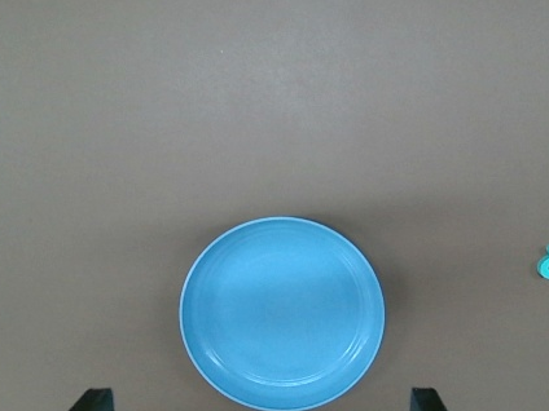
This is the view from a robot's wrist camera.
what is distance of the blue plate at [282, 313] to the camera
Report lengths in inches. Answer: 19.7 inches.
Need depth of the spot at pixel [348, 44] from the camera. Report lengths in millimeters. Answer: About 467 millimeters.
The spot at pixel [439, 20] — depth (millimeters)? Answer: That's 459 millimeters.
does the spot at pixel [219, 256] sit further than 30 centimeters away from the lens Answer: Yes.
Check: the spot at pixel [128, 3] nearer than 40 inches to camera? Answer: Yes.
